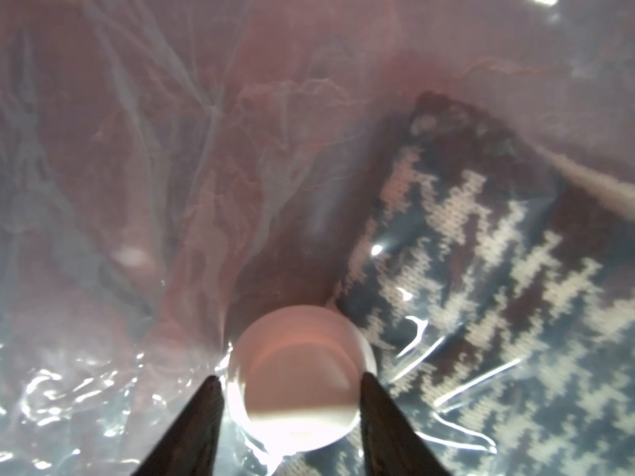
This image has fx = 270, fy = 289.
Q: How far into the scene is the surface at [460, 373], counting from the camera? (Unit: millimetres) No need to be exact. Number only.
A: 104
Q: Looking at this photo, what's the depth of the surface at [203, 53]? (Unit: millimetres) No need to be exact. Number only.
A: 85
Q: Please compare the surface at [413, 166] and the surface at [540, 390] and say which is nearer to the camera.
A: surface at [413, 166]
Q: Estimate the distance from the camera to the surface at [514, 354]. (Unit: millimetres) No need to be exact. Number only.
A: 104
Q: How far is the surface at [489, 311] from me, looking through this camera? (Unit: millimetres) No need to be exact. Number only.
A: 100
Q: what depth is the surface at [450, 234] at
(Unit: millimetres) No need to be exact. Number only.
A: 93
